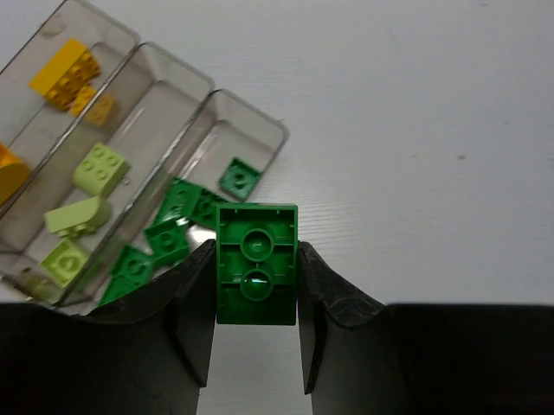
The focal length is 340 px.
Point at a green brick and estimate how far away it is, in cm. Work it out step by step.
Location: (102, 169)
Edge pixels: (85, 191), (115, 152)
Apparent size = √((115 - 85)² + (191 - 152)²) = 49 px
True size ≈ 4.7 cm
Depth = focal length · true size / apparent size = 340 · 4.7 / 49 = 32.6 cm
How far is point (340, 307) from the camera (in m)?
0.077
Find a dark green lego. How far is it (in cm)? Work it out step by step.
Location: (256, 245)
Edge pixels: (257, 204), (257, 323)
Apparent size = 323 - 204 = 119 px
True size ≈ 4.7 cm
Depth = focal length · true size / apparent size = 340 · 4.7 / 119 = 13.4 cm
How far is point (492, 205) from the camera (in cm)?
37.2
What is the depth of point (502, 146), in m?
0.385
